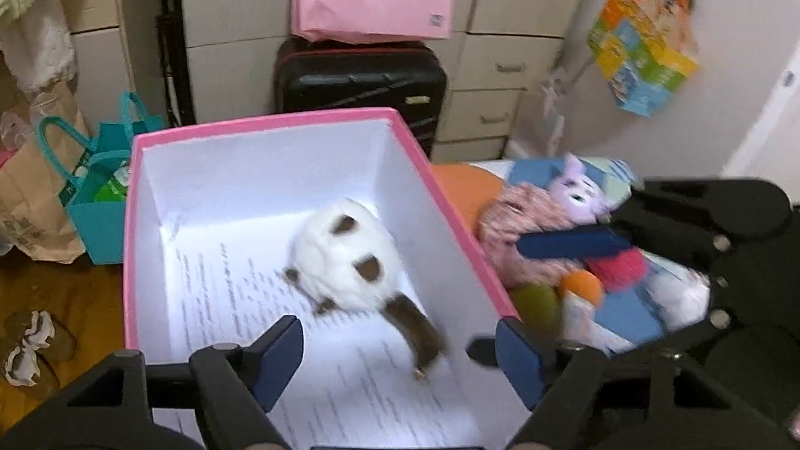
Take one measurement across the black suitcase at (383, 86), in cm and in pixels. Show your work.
True span ~ 36.5 cm
Endpoints: (277, 57), (441, 103)
Apparent span = sqrt((441 - 277)**2 + (103 - 57)**2) = 170 px
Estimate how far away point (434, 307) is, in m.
0.338
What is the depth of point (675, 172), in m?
0.920
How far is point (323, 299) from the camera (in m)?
0.321
